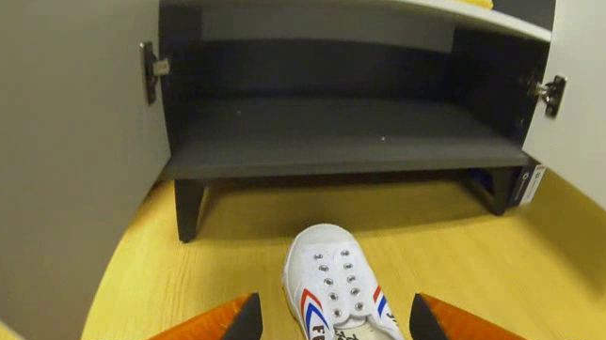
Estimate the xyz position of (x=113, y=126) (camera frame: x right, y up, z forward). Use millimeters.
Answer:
(-128, 33, 170)

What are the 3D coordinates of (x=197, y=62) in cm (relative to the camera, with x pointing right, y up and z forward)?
(-17.4, 19.4, 43.3)

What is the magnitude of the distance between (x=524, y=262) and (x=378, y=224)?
0.21m

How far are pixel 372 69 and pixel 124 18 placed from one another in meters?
0.45

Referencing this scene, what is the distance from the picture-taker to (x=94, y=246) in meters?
0.14

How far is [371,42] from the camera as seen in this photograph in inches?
19.07

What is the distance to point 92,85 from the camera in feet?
0.46

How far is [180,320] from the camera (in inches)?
9.52

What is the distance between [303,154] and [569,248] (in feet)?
1.38

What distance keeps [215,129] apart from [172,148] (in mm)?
83

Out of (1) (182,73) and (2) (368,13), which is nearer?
(1) (182,73)

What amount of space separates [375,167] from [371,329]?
178 mm

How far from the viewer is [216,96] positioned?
50.7 centimetres

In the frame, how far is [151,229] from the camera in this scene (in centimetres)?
36.0

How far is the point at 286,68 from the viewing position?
49.7 centimetres

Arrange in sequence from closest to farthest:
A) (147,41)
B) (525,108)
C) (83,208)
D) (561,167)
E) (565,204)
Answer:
1. (83,208)
2. (147,41)
3. (561,167)
4. (525,108)
5. (565,204)

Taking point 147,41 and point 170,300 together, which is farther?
point 170,300

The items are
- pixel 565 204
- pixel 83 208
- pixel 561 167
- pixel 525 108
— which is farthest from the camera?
pixel 565 204

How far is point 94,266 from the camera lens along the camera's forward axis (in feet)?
0.45

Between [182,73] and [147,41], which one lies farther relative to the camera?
[182,73]

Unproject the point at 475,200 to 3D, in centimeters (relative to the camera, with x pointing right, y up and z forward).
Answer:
(27.4, -5.5, 42.1)

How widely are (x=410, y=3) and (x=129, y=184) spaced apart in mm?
309

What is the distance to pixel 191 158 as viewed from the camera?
0.29 m
